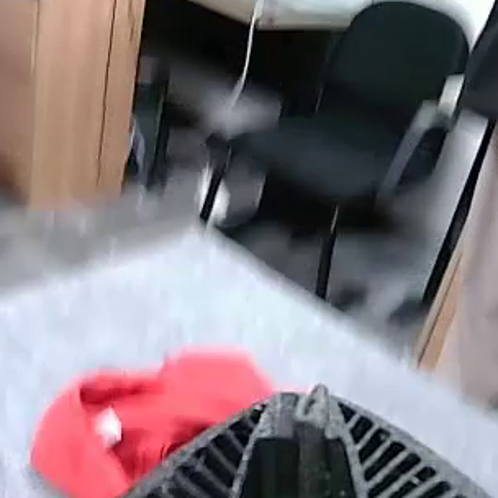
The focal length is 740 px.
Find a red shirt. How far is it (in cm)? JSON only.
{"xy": [146, 418], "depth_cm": 53.4}
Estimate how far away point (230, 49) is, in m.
2.265
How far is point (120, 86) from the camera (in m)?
2.067
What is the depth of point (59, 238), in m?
1.923
